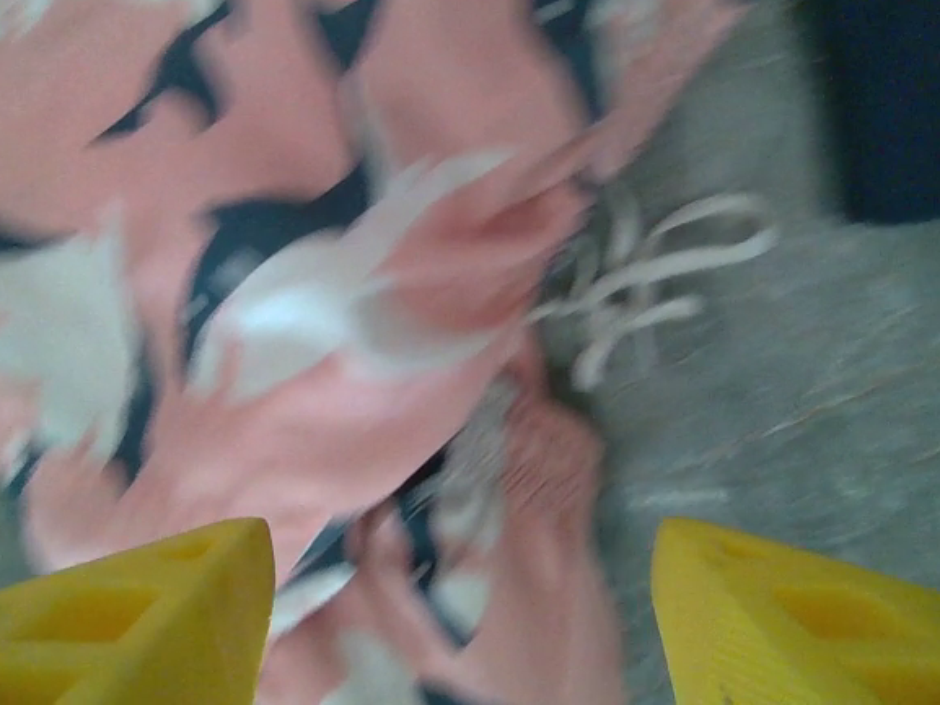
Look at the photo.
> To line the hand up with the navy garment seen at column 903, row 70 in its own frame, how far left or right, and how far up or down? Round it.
right: 0.10 m and up: 0.06 m
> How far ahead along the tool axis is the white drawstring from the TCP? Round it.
0.11 m
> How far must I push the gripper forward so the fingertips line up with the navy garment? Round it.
0.09 m
